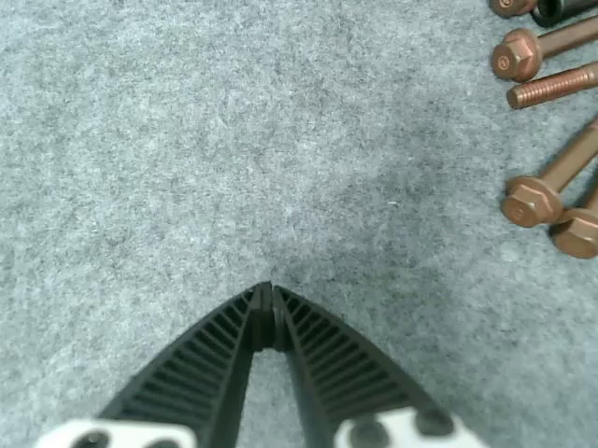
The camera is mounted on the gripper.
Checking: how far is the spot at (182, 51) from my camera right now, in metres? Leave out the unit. 0.19
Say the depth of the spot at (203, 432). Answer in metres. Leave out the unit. 0.07
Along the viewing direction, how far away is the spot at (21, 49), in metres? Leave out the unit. 0.19
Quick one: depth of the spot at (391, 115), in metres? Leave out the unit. 0.18
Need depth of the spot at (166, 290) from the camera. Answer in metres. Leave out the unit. 0.16
